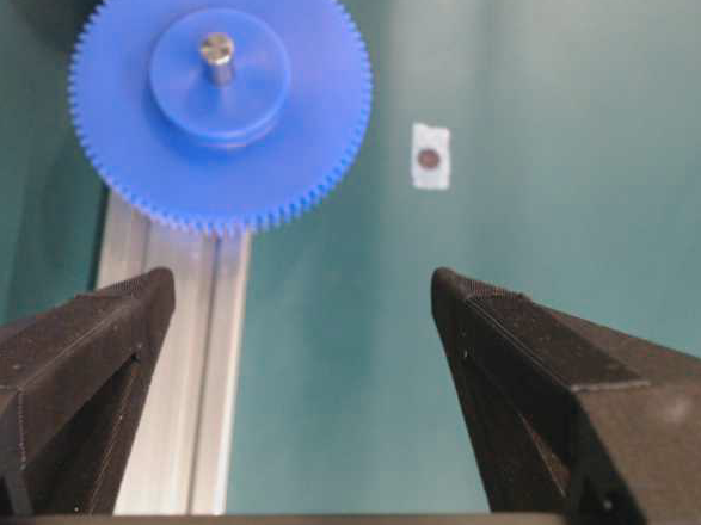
When you look at this photo, can you tell me which of the two, the point at [358, 282] or the point at [468, 316], is positioned farther away from the camera that took it? Tell me briefly.
The point at [358, 282], it's more distant.

If I'm looking through this camera, how far away is the point at [106, 313], in inches? Tell me briefly.
Roughly 5.0 in.

Checking: how far is the point at [106, 313] from the point at [558, 191], in inches? Tell me briefly.
That's roughly 11.0 in.

Distance of the point at [24, 158] from the lens, in inches? Tell me briefly.
It's roughly 13.5 in from the lens.

Report the depth value at the point at [558, 191]. I need it in inches. Tell me briefly.
Maybe 14.4 in.

How much distance separates the camera from the point at [447, 346], in inches? Tell me briefly.
Around 6.2 in.

Tell me the distance from the viewpoint to the point at [252, 412]. I need it in inches. Tell me briefly.
I'd say 12.8 in.

